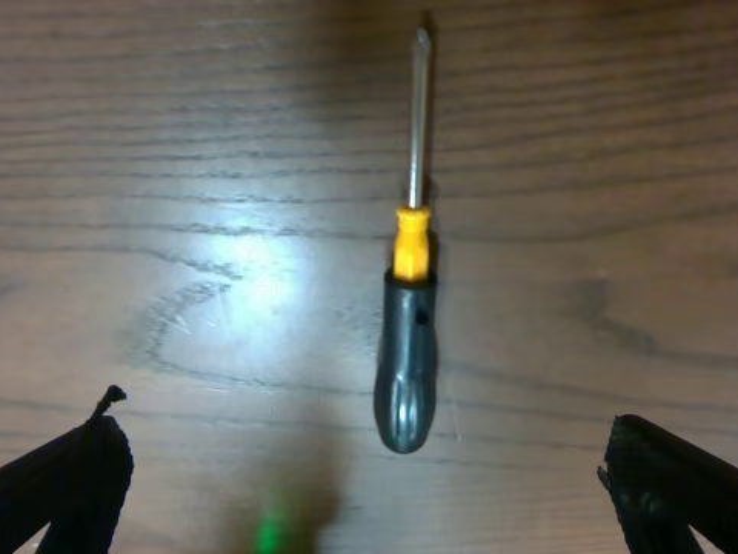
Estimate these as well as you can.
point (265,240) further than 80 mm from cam yes
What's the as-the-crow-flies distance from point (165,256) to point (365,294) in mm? 73 mm
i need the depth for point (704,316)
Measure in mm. 180 mm
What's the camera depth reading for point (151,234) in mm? 174 mm
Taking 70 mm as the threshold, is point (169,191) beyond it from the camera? yes
